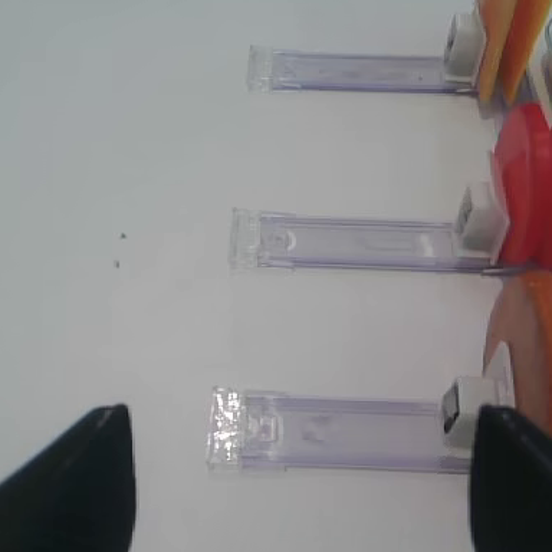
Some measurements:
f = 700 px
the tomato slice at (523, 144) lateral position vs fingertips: 11 cm right
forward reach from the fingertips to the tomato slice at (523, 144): 24 cm
